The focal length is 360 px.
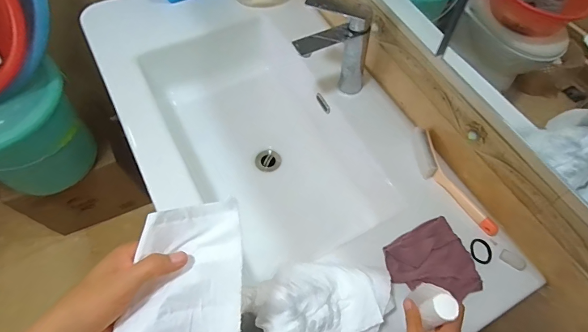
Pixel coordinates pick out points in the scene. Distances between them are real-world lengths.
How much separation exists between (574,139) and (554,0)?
1.189 meters

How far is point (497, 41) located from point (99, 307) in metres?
1.621

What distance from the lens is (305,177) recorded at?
875mm

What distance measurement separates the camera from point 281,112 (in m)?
0.961

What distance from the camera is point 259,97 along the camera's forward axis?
3.136 feet

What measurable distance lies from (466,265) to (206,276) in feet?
1.365

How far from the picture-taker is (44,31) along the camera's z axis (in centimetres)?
88.4

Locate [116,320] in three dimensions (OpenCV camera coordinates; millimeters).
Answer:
(-146, 129, 304)

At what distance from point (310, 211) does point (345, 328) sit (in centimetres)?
43.4

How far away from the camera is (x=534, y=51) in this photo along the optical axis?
134.5 centimetres

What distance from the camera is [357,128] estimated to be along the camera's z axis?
79.1 centimetres

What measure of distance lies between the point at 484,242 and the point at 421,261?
124 millimetres

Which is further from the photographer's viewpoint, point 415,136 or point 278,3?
point 278,3

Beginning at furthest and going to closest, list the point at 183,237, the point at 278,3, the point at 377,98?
1. the point at 278,3
2. the point at 377,98
3. the point at 183,237

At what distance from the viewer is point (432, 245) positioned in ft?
1.829

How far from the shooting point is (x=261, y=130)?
3.159ft

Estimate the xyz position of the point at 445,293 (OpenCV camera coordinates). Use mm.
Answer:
(183, 154, 411)

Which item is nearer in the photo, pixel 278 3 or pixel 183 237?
pixel 183 237

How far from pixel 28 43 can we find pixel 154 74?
0.291 metres

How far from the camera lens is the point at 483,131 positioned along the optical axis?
0.541 metres

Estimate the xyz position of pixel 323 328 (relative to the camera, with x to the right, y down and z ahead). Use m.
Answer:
(0.036, 0.199, 0.425)

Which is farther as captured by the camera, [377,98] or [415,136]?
[377,98]

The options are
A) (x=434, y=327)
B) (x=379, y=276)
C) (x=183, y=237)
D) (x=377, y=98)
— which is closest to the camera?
(x=183, y=237)
